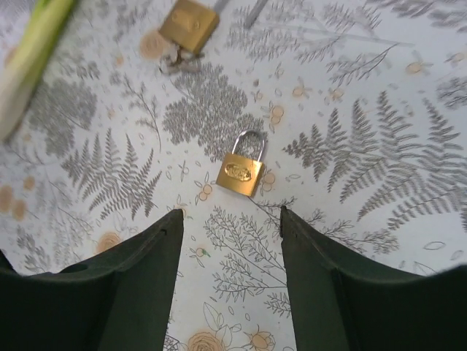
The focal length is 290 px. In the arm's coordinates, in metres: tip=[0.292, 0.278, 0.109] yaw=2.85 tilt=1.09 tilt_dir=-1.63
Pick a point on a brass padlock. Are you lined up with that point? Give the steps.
Brass padlock: at (241, 172)
Spot straight below the gripper: (280, 221)
Error right in the image ≈ -0.030 m
Error up in the image ≈ 0.042 m
Image right, in the arm's axes = (cos(yaw), sin(yaw)) = (cos(2.85), sin(2.85)) = (-0.958, 0.287)
Image up, in the arm's axes = (-sin(yaw), cos(yaw)) = (-0.287, -0.958)
Move = error right × image right + error up × image up = -0.030 × (-0.958, 0.287) + 0.042 × (-0.287, -0.958) = (0.017, -0.049) m
Target = tip + move = (0.292, 0.278) + (0.017, -0.049) = (0.309, 0.229) m
Distance to move = √(0.017² + (-0.049)²) = 0.052 m
Lined up (within 0.02 m)? 0.052 ≥ 0.02, so no
